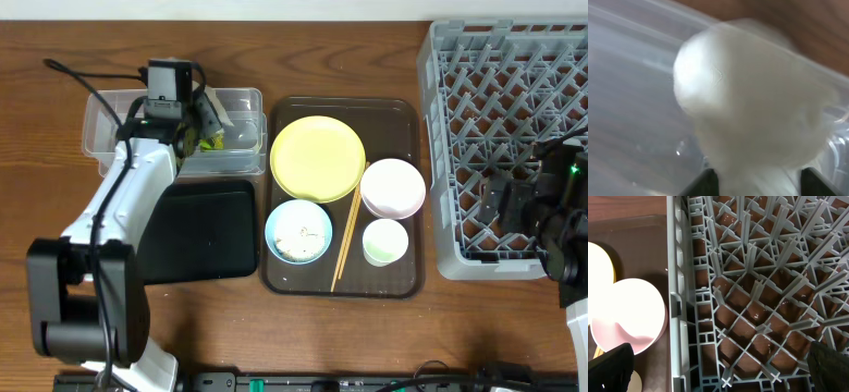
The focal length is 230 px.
How far is the crumpled white napkin seen at (755,113) from where the picture was taken, in cm?
20.0
Has the point at (654,113) got more than 10 cm of space between it and the camera? Write 1 for yes and 0 for no.
1
Depth reading at the point at (808,66), in cm?
21.8
